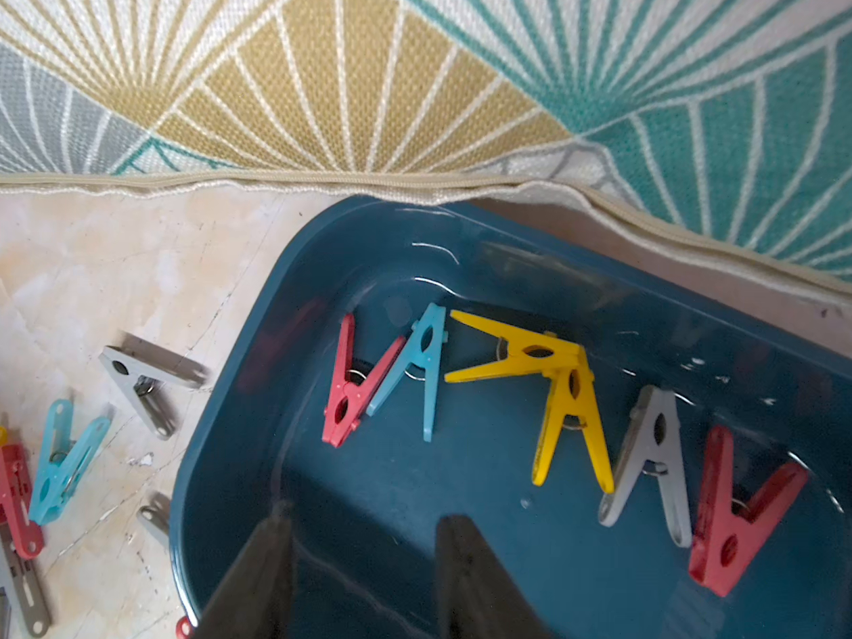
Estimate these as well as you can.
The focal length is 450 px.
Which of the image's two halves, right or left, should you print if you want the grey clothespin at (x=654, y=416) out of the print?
Left.
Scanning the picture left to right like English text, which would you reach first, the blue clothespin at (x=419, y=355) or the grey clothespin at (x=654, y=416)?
The blue clothespin.
